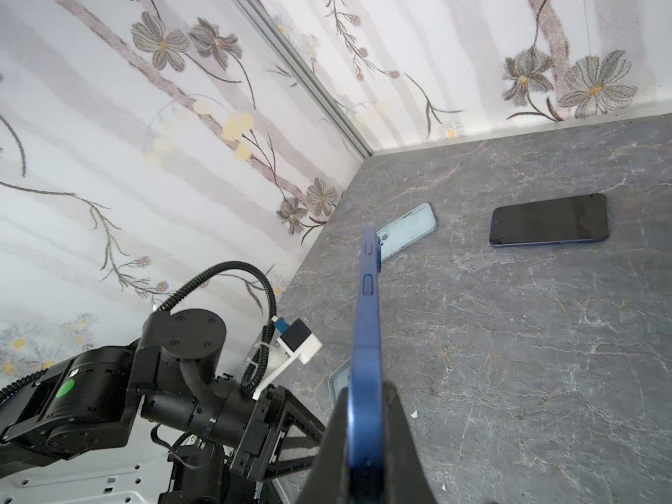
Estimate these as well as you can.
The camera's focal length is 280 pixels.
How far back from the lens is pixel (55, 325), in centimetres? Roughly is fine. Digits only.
61
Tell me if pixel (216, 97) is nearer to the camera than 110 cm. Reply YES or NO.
YES.
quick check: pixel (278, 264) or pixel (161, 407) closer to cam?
pixel (161, 407)
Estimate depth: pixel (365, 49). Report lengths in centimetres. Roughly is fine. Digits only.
62
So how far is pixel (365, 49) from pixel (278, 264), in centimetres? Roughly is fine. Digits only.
55
